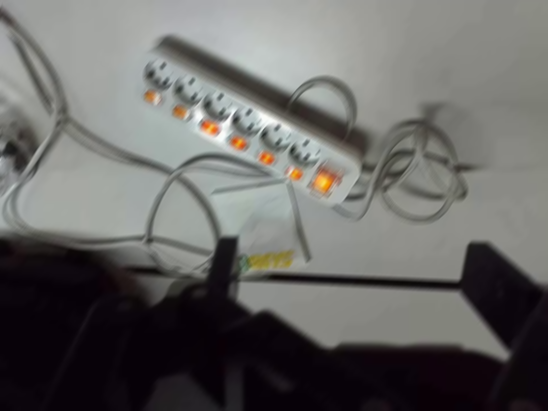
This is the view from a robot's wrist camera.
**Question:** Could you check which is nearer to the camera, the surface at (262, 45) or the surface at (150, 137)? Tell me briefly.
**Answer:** The surface at (262, 45) is nearer the lens.

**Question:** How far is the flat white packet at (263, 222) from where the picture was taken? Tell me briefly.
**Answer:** 25.9 inches or so.

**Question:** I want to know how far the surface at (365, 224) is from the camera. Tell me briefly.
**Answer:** 24.9 inches from the camera.

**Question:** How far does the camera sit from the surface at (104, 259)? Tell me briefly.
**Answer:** Approximately 30.3 inches.

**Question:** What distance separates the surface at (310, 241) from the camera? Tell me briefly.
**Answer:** About 26.3 inches.

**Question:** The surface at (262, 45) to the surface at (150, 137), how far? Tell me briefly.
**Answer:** About 8.6 inches apart.

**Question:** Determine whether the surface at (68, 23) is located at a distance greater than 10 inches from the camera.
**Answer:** yep

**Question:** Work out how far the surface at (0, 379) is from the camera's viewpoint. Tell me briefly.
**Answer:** It's about 22.9 inches away.

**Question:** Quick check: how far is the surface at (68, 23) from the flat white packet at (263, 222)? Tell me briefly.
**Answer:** I get 15.2 inches.

